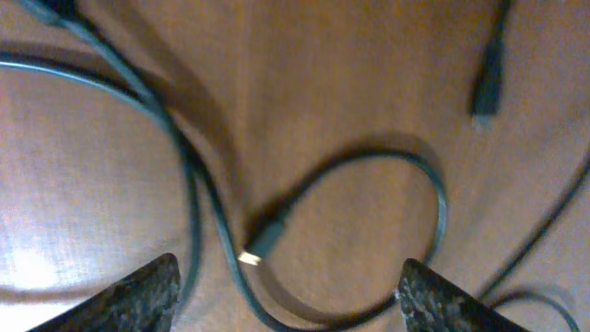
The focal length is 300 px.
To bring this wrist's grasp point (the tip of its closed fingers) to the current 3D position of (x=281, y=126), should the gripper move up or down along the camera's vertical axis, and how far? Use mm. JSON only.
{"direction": "up", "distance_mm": 53}

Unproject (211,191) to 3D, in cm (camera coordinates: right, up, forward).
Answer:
(-4.0, -1.2, 14.1)

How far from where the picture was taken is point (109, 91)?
11.8cm

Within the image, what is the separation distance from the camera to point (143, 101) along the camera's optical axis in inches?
4.79

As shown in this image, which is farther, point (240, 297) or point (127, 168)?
point (240, 297)

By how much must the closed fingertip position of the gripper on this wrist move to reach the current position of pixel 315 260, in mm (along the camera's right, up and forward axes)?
(12, -20, 75)

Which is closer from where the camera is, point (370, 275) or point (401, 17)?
point (401, 17)

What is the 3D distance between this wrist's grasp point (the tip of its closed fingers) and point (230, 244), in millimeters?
65

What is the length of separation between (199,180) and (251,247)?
0.04m

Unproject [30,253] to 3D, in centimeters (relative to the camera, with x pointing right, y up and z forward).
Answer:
(-11.3, -3.7, 12.5)

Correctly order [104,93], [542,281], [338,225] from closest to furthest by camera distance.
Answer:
[104,93]
[338,225]
[542,281]

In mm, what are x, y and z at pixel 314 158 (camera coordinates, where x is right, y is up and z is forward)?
(9, 4, 152)

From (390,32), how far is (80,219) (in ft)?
0.54

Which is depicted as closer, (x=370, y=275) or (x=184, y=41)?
(x=184, y=41)

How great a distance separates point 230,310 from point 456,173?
0.15 m

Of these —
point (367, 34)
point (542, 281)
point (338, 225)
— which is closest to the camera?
point (367, 34)

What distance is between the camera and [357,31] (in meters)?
0.14

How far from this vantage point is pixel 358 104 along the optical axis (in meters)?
0.15

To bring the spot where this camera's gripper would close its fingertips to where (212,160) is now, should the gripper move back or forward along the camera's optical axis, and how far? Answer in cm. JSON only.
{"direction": "forward", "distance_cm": 4.2}

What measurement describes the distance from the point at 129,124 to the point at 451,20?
0.534 feet

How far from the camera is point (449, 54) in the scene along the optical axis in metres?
0.16

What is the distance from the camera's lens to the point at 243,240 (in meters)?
0.15

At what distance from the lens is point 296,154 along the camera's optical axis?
14.9 centimetres

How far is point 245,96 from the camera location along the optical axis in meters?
0.13

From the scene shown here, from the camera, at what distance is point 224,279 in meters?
0.16

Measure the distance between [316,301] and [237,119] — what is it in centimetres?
11.7

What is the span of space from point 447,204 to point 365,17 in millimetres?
123
